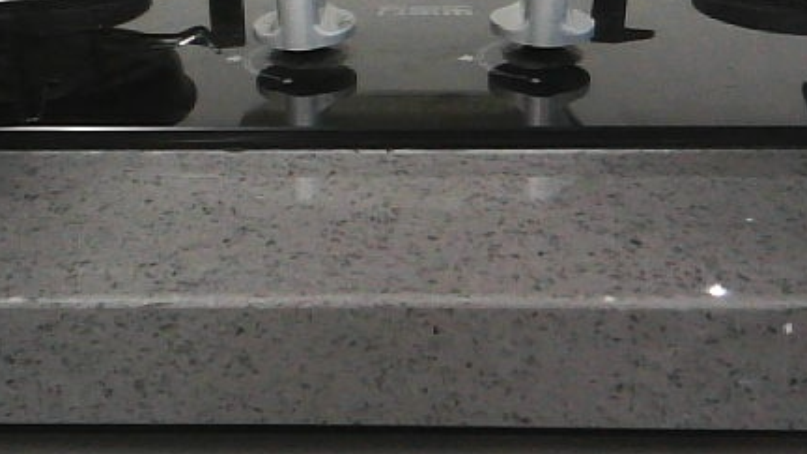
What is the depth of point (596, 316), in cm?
23.1
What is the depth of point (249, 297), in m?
0.233
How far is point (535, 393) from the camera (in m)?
0.241
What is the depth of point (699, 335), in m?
0.233
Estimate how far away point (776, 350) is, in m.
0.234
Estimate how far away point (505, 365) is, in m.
0.237
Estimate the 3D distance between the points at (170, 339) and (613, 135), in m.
0.159
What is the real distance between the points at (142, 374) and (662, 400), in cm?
13.6
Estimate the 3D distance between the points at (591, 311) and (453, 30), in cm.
61.7
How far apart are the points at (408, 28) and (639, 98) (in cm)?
38.5
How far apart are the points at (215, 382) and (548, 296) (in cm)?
8.9
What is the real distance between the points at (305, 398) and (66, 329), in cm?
6.4
